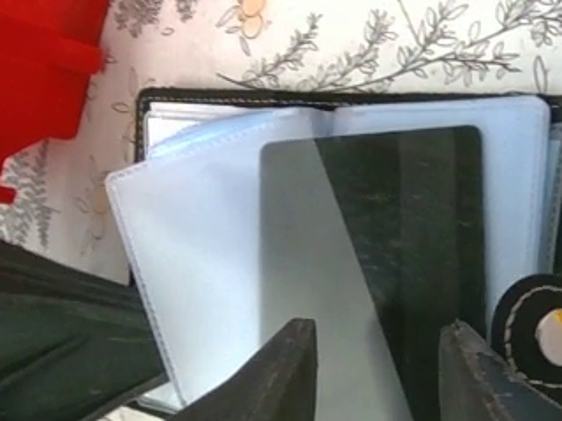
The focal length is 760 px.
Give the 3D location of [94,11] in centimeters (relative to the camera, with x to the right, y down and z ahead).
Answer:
(-6.6, -7.1, 28.9)

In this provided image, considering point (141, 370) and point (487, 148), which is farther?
point (141, 370)

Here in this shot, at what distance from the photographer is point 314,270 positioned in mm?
176

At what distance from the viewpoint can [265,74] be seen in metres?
0.232

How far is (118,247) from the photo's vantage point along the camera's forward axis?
0.277 metres

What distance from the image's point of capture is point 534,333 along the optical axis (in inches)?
4.89

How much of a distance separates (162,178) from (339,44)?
6.1cm

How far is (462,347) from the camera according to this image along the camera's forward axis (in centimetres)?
12.1

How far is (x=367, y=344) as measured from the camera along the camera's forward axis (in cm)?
16.9

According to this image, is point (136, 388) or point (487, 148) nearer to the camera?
point (487, 148)

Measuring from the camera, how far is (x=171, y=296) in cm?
19.7

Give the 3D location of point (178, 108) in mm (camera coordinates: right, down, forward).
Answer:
(-29, -30, 232)

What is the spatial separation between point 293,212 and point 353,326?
3.0 cm

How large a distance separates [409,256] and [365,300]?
1.4 cm

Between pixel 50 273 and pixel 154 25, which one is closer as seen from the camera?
pixel 50 273

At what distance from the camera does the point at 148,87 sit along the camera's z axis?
0.266 m

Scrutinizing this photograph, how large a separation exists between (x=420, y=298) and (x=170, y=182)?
0.071m

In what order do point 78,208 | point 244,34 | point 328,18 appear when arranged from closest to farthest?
1. point 328,18
2. point 244,34
3. point 78,208

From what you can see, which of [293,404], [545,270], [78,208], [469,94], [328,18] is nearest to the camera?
[293,404]

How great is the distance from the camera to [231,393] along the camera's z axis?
103mm

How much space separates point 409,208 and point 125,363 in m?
0.102

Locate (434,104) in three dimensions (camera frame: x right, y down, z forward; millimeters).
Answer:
(35, -24, 172)

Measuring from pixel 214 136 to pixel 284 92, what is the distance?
0.037 meters
